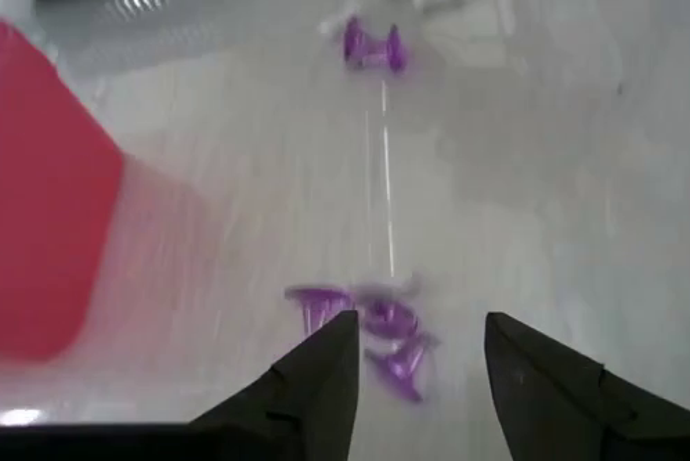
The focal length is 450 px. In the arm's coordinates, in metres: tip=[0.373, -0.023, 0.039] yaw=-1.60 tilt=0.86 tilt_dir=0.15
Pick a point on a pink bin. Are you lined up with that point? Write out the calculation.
Pink bin: at (6, 208)
Going straight down, the gripper lands at: (441, 371)
Gap right in the image ≈ -0.141 m
Gap up in the image ≈ 0.051 m
Image right, in the arm's axes = (cos(yaw), sin(yaw)) = (cos(-1.60), sin(-1.60)) = (-0.029, -1.000)
Image up, in the arm's axes = (-sin(yaw), cos(yaw)) = (1.000, -0.029)
Move = gap right * image right + gap up * image up = -0.141 * (-0.029, -1.000) + 0.051 * (1.000, -0.029) = (0.055, 0.140) m
Target = tip + move = (0.373, -0.023) + (0.055, 0.140) = (0.428, 0.117) m
Distance to move = sqrt(0.055^2 + 0.140^2) = 0.150 m
Lined up (within 0.02 m)? 0.150 >= 0.02, so no
